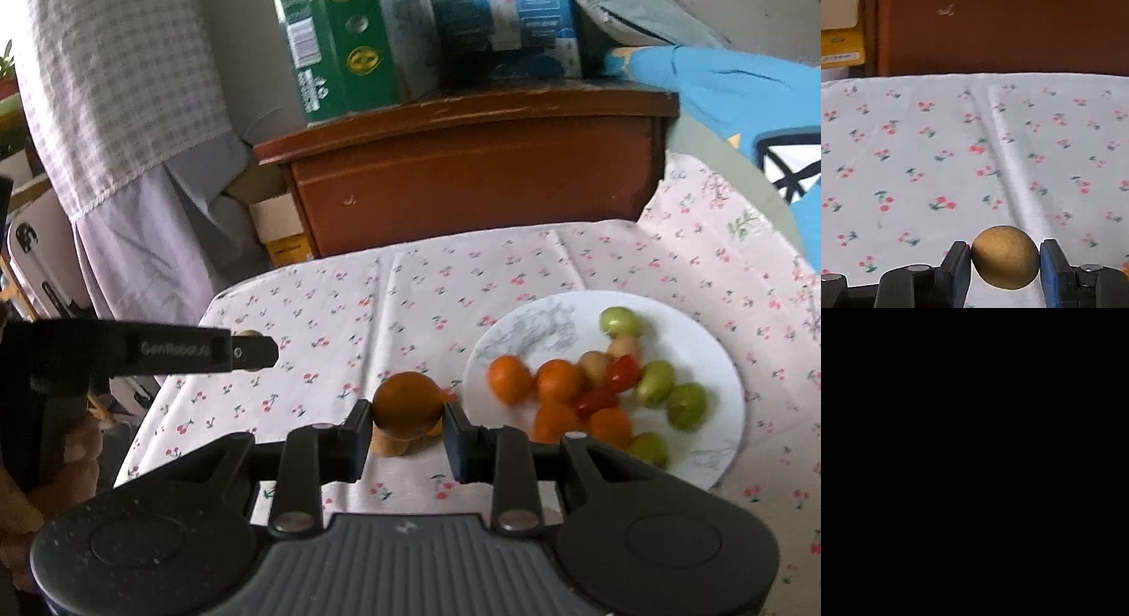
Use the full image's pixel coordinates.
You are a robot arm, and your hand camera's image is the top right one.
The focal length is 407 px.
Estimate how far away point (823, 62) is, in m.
0.499
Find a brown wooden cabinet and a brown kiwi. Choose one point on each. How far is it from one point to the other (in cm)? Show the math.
Brown wooden cabinet: pixel (1052, 17), depth ≈ 38.7 cm
Brown kiwi: pixel (1005, 256), depth ≈ 14.1 cm
Offset across the image ≈ 17.7 cm
Depth offset = 38.7 - 14.1 = 24.6 cm
Total distance = sqrt(offset across the image^2 + depth offset^2) = sqrt(17.7^2 + 24.6^2) = 30.3 cm
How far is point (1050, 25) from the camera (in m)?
0.393
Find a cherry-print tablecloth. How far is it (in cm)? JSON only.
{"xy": [899, 169], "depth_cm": 30.2}
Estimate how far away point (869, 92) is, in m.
0.356
